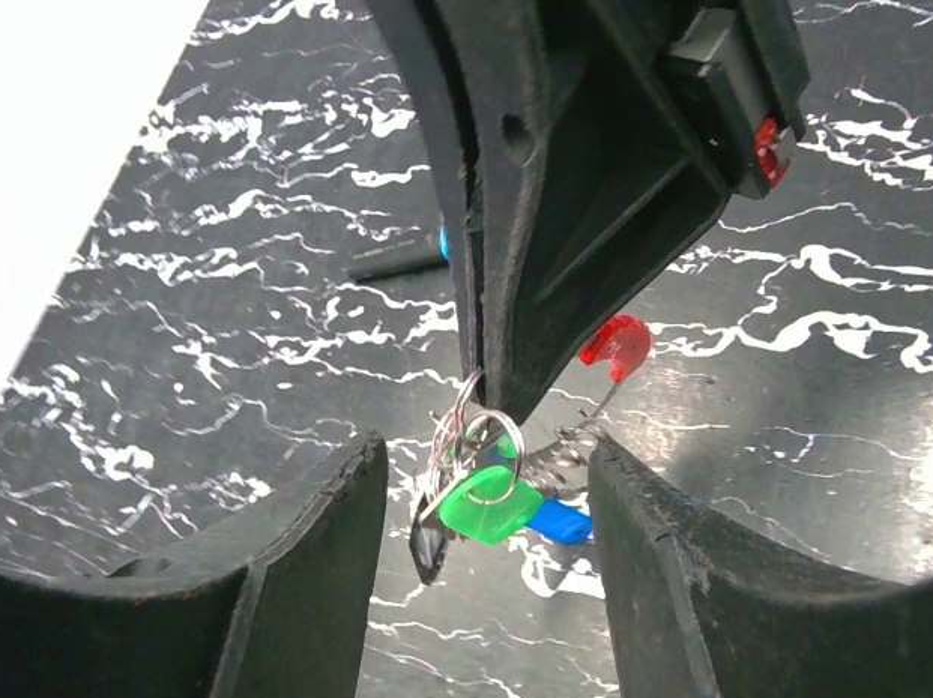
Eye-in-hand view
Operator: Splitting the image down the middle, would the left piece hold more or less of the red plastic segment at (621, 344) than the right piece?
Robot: less
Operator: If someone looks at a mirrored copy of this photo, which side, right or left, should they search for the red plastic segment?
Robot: left
